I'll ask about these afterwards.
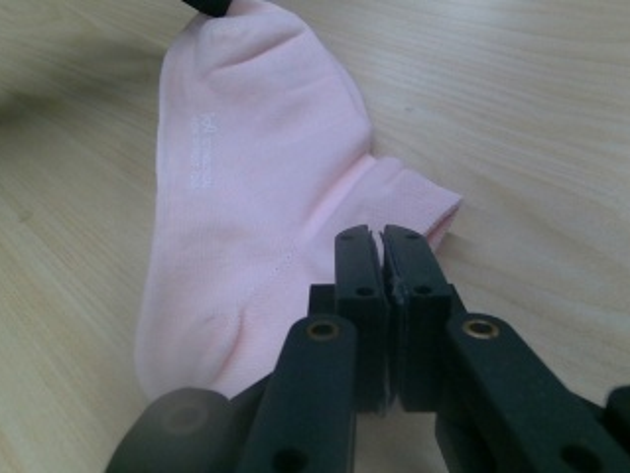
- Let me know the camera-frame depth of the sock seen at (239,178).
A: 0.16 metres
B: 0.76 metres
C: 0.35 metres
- A
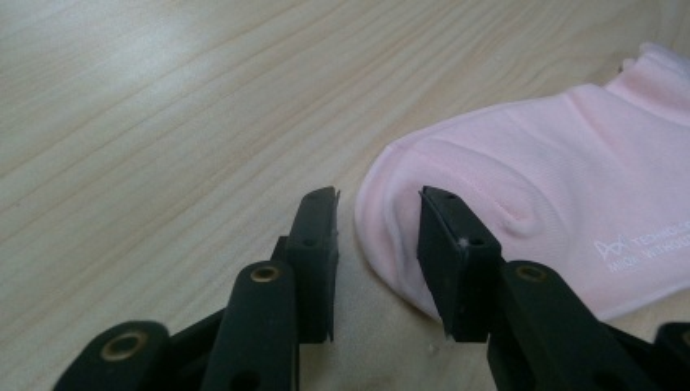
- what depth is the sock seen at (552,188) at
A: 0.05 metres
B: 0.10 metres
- B
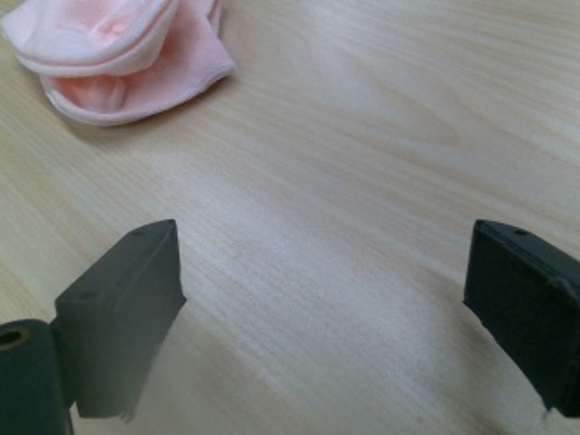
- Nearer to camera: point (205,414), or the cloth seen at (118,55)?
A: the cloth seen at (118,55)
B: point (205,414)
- B
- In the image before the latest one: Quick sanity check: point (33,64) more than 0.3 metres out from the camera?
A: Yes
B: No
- B
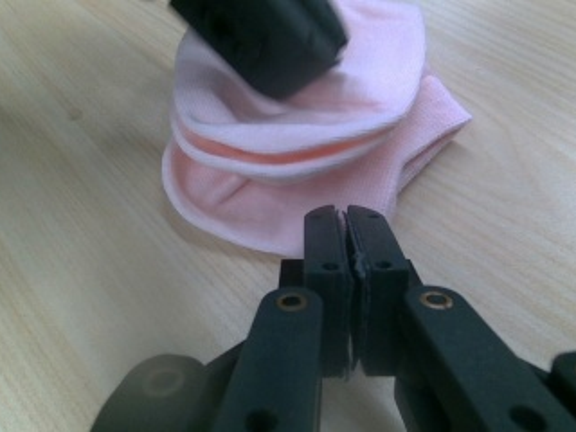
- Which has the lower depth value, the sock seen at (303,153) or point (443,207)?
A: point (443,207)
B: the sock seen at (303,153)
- B
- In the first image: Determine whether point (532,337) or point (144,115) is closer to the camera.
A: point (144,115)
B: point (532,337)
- B
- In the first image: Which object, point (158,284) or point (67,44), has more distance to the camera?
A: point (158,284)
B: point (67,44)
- B
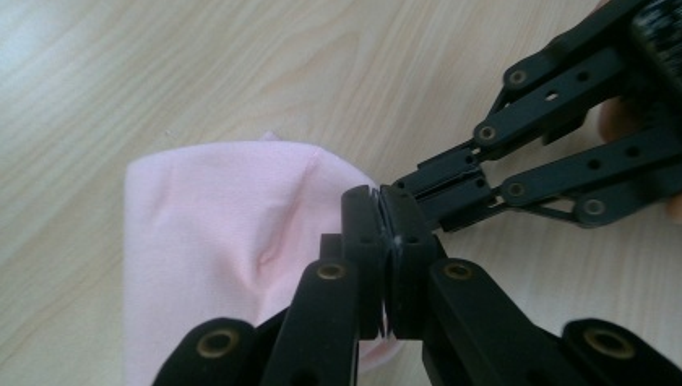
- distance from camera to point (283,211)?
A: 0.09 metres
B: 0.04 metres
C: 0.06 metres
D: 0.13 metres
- D
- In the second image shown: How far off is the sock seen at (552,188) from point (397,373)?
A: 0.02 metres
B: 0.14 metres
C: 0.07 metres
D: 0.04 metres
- C
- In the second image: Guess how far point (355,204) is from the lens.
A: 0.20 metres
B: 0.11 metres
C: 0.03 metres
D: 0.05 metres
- B
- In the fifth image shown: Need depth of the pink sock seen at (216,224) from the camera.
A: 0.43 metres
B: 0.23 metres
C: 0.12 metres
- C
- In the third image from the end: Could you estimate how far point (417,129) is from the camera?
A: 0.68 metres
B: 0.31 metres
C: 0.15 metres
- C
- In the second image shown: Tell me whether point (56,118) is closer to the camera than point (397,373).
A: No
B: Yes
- A
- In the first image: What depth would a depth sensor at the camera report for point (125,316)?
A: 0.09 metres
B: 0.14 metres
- B
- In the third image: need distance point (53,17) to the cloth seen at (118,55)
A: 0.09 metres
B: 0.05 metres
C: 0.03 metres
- B
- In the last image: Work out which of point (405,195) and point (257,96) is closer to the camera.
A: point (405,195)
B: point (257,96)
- A
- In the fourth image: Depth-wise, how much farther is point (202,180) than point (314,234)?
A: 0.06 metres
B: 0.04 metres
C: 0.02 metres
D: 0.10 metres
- B
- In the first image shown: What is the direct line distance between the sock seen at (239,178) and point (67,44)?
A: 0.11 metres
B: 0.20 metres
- B
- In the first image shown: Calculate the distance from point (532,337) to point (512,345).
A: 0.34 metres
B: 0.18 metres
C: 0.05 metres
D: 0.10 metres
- C
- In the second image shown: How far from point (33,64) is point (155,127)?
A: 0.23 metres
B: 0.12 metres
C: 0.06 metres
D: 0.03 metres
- C
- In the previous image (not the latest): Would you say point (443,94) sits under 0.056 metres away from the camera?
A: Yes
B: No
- B
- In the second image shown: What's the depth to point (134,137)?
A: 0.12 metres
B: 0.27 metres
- A
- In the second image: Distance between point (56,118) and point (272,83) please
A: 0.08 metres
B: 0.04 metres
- A
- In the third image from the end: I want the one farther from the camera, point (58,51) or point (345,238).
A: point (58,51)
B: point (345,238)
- A
